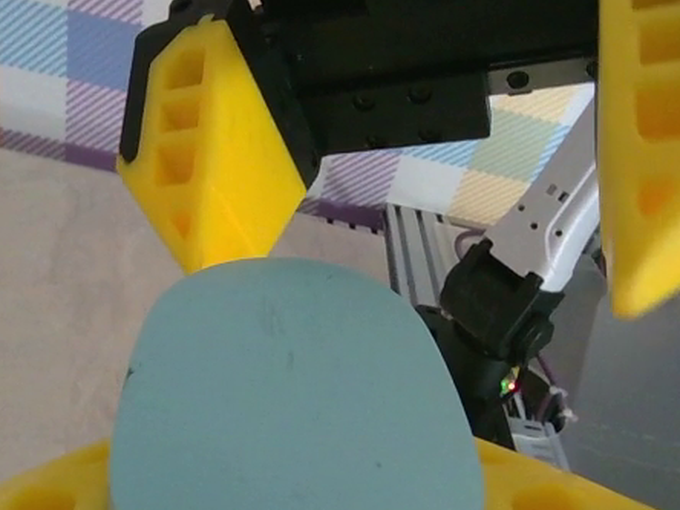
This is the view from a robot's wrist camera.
1. From the camera's point of view, how much farther is the surface at (29, 46) than the surface at (368, 304)?
0.612m
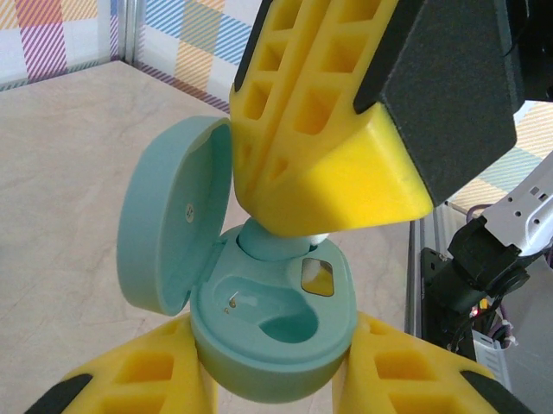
2. From the camera's point of view, how much farther is the surface at (162, 58) than the surface at (512, 51)?
0.724m
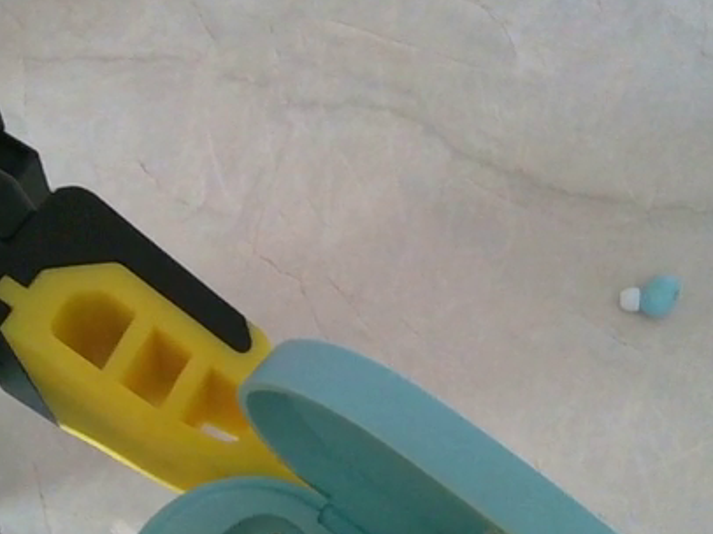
3. From the camera's point of view, how much farther is the surface at (230, 216) than the surface at (74, 299)?
0.317m
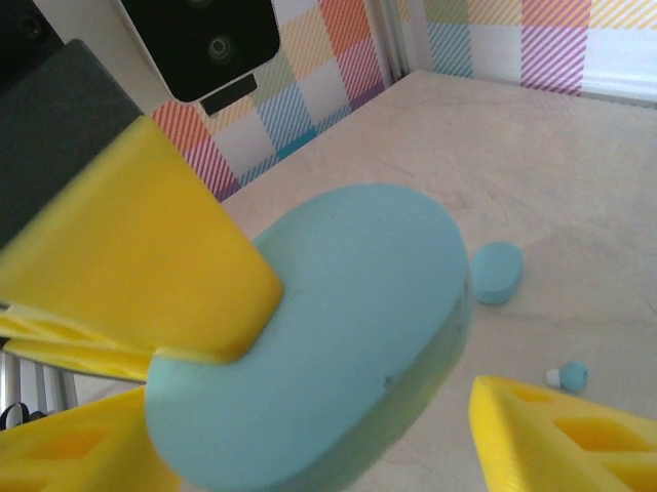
4. From the camera's point of view, how much farther is the surface at (588, 337) than the surface at (144, 70)?
0.186m
